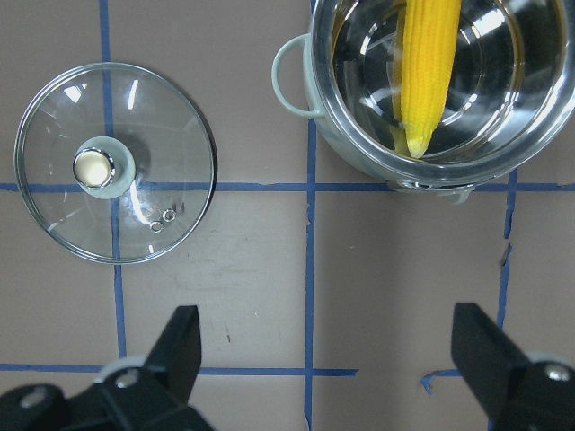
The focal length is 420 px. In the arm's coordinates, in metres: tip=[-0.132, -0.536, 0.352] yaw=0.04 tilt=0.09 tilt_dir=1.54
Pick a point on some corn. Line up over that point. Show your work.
Corn: at (428, 72)
Going straight down, the gripper lands at: (309, 214)
Gap right in the picture ≈ 0.111 m
Gap up in the picture ≈ 0.141 m
Picture right, in the arm's axes = (cos(yaw), sin(yaw)) = (cos(0.04), sin(0.04)) = (0.999, 0.040)
Picture up, in the arm's axes = (-sin(yaw), cos(yaw)) = (-0.040, 0.999)
Move = gap right × picture right + gap up × picture up = 0.111 × (0.999, 0.040) + 0.141 × (-0.040, 0.999) = (0.105, 0.145) m
New position = tip + move = (-0.132, -0.536) + (0.105, 0.145) = (-0.027, -0.391) m
Length of the move = √(0.105² + 0.145²) = 0.179 m
Lined up already (within 0.02 m)? 0.179 ≥ 0.02, so no
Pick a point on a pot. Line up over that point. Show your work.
Pot: at (316, 86)
Going straight down, the gripper lands at: (309, 214)
Gap right in the picture ≈ 0.006 m
Gap up in the picture ≈ 0.120 m
Picture right, in the arm's axes = (cos(yaw), sin(yaw)) = (cos(0.04), sin(0.04)) = (0.999, 0.040)
Picture up, in the arm's axes = (-sin(yaw), cos(yaw)) = (-0.040, 0.999)
Move = gap right × picture right + gap up × picture up = 0.006 × (0.999, 0.040) + 0.120 × (-0.040, 0.999) = (0.001, 0.120) m
New position = tip + move = (-0.132, -0.536) + (0.001, 0.120) = (-0.131, -0.416) m
Length of the move = √(0.001² + 0.120²) = 0.120 m
Lined up already (within 0.02 m)? 0.120 ≥ 0.02, so no
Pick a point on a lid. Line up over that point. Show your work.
Lid: at (116, 162)
Going straight down, the gripper lands at: (309, 214)
Gap right in the picture ≈ -0.206 m
Gap up in the picture ≈ 0.063 m
Picture right, in the arm's axes = (cos(yaw), sin(yaw)) = (cos(0.04), sin(0.04)) = (0.999, 0.040)
Picture up, in the arm's axes = (-sin(yaw), cos(yaw)) = (-0.040, 0.999)
Move = gap right × picture right + gap up × picture up = -0.206 × (0.999, 0.040) + 0.063 × (-0.040, 0.999) = (-0.208, 0.055) m
New position = tip + move = (-0.132, -0.536) + (-0.208, 0.055) = (-0.340, -0.481) m
Length of the move = √((-0.208)² + 0.055²) = 0.215 m
Lined up already (within 0.02 m)? 0.215 ≥ 0.02, so no
